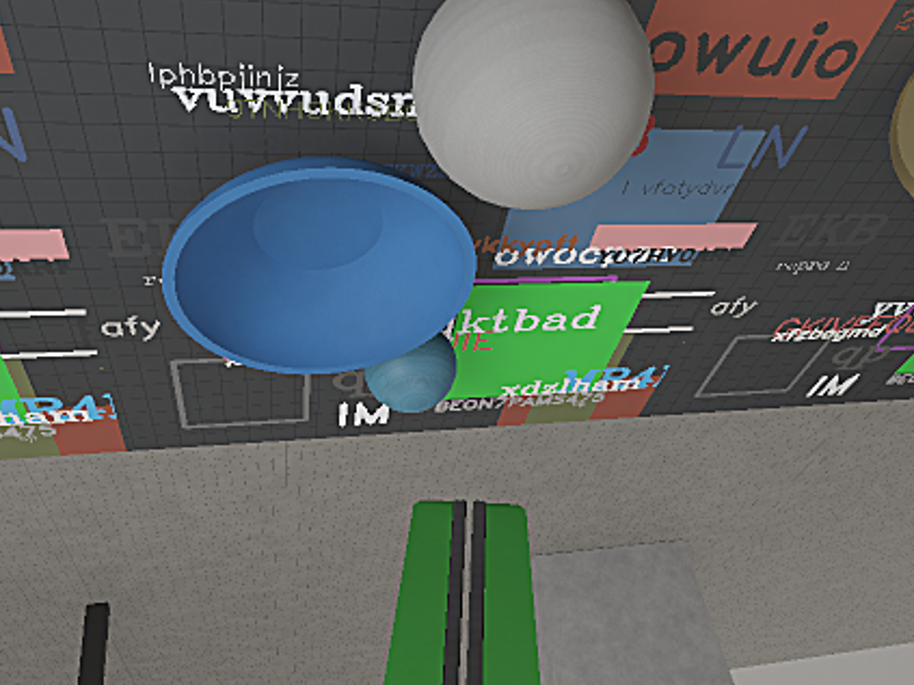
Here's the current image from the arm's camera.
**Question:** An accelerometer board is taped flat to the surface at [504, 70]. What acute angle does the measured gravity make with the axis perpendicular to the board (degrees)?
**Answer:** 51

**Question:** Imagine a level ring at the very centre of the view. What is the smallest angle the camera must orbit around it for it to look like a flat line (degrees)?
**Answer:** 35

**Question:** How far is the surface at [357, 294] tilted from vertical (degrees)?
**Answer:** 51

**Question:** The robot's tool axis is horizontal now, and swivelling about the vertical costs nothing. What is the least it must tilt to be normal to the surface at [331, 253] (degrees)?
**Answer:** 90

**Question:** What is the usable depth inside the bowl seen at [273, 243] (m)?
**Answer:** 0.03

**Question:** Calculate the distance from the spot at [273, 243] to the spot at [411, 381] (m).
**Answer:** 0.08

